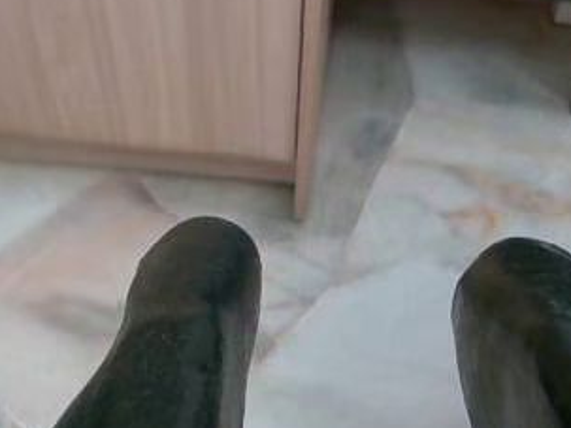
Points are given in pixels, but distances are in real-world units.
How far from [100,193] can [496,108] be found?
552mm

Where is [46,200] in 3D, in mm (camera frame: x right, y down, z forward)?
(-282, -14, 915)

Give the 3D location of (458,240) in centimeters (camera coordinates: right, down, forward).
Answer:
(20.3, 3.2, 89.9)

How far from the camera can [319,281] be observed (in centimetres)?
84.7

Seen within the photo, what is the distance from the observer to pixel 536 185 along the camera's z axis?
3.186ft

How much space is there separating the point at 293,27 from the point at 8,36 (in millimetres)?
282

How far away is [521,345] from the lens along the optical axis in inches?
3.00

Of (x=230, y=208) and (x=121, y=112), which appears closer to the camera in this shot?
(x=121, y=112)

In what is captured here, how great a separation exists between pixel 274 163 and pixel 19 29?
0.966 ft

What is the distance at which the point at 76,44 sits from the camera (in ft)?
2.507

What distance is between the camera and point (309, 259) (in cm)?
86.9

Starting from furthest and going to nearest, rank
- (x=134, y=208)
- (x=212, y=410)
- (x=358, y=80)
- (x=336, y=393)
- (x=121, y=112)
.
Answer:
(x=358, y=80)
(x=134, y=208)
(x=121, y=112)
(x=336, y=393)
(x=212, y=410)

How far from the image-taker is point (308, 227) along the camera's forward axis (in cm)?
90.4

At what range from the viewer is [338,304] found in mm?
827

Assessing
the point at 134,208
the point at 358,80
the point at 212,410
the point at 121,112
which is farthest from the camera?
the point at 358,80

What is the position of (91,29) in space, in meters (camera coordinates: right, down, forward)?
(-0.186, -0.176, 0.749)

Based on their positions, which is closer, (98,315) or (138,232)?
(98,315)

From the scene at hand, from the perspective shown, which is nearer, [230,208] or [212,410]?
[212,410]

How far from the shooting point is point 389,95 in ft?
3.572

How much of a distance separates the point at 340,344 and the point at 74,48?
0.398m

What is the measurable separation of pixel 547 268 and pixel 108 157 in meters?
0.855

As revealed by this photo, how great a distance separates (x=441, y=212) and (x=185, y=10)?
0.397 m

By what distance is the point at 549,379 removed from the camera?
0.227ft
